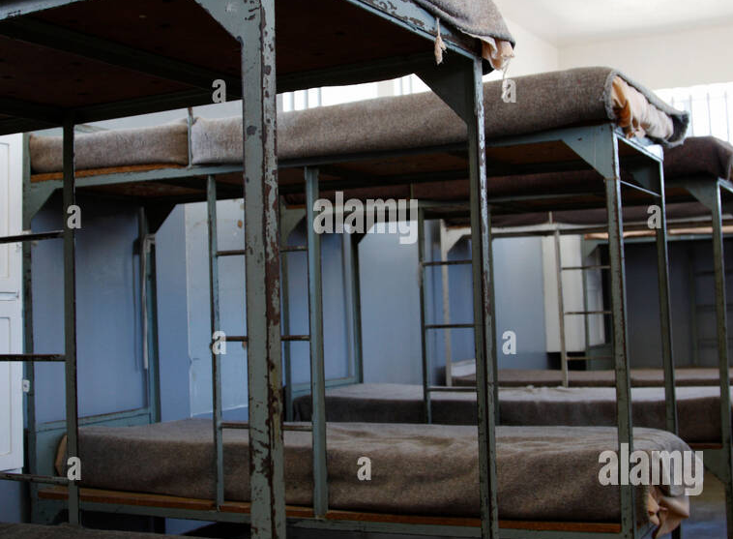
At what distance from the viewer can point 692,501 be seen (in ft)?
22.7

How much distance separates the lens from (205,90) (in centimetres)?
305

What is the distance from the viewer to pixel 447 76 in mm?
2965

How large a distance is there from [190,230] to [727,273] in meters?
7.87

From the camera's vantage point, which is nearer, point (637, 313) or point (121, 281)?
point (121, 281)

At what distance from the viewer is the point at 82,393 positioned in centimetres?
535

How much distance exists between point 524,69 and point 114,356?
7.13 m

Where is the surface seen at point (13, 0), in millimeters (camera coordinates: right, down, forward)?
(-823, -626, 2237)

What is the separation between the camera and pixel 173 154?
4640 millimetres

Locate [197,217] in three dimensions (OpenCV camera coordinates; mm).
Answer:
(-1061, -329, 6056)

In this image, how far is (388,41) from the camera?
263 centimetres

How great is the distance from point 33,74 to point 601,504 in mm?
2621

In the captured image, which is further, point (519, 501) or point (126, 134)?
point (126, 134)

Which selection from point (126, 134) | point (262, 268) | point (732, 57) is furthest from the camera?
point (732, 57)

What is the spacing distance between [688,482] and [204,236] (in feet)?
10.8

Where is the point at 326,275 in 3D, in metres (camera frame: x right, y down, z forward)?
(-0.31, 0.04, 7.36)

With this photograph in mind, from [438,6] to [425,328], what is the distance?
10.1ft

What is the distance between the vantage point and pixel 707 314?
11.8 m

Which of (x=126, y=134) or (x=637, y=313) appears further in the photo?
(x=637, y=313)

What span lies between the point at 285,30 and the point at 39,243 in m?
2.89

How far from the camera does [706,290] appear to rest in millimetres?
11733

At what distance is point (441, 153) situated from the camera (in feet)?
13.6

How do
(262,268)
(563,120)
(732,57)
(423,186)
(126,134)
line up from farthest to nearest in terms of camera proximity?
(732,57), (423,186), (126,134), (563,120), (262,268)
